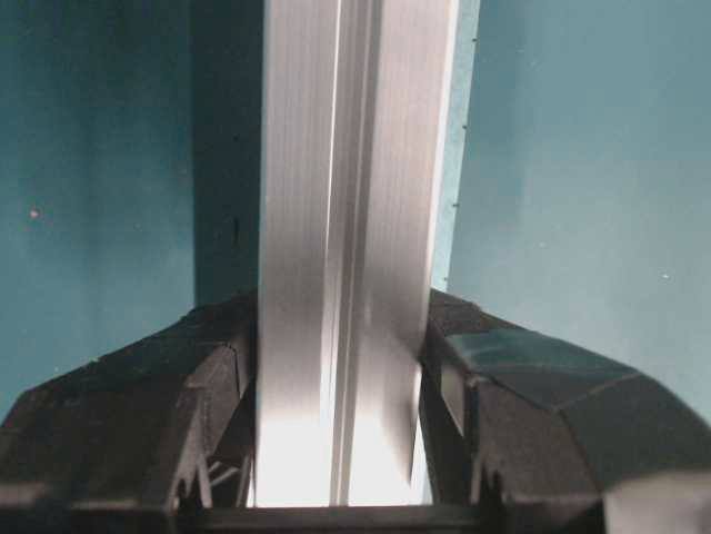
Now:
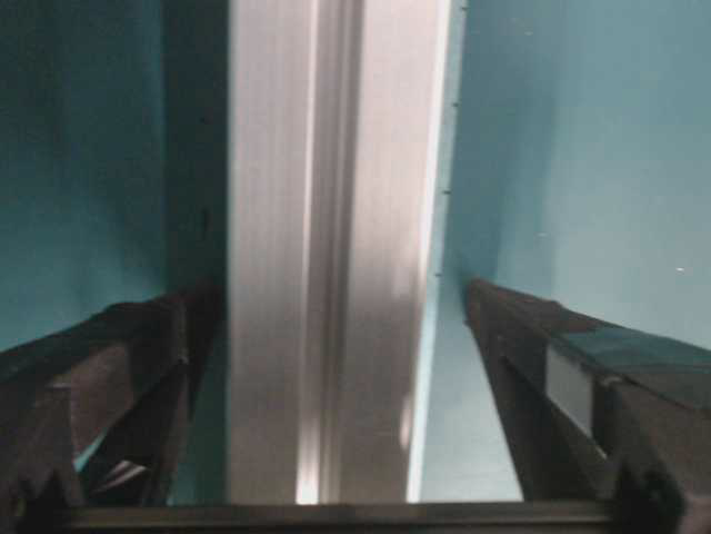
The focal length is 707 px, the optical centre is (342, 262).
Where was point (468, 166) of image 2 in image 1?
[474, 182]
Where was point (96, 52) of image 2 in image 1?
[139, 77]
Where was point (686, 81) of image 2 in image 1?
[673, 108]
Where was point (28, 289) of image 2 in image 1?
[73, 289]
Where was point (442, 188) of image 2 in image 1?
[451, 201]
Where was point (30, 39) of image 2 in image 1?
[79, 64]
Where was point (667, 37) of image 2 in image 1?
[657, 68]
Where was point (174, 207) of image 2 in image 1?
[208, 217]
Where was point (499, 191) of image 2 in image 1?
[502, 205]
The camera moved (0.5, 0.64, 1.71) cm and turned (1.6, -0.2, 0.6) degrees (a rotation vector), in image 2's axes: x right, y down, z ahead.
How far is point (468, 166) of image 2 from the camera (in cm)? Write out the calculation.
Match in image 1: (474, 182)
Lens distortion: small
Corrected for the turn = (474, 182) rotated by (-1.6, 0.2, -0.6) degrees = (475, 201)
Shift in y = 201 - 166 = 35 px
Pixels from centre = 201 - 262 = -61 px
Depth = (focal length * move down - pixels from centre * move ahead) / shift = (707 * 0.64 - (-61) * 1.71) / 35 = (452.48 - (-104.31)) / 35 = 556.79 / 35 = 15.9 cm
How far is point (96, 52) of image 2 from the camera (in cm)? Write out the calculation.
Match in image 1: (139, 77)
Lens distortion: small
Corrected for the turn = (139, 77) rotated by (-1.6, 0.2, -0.6) degrees = (141, 100)
Shift in y = 100 - 52 = 48 px
Pixels from centre = 100 - 262 = -162 px
Depth = (focal length * move down - pixels from centre * move ahead) / shift = (707 * 0.64 - (-162) * 1.71) / 48 = (452.48 - (-277.02)) / 48 = 729.5 / 48 = 15.2 cm
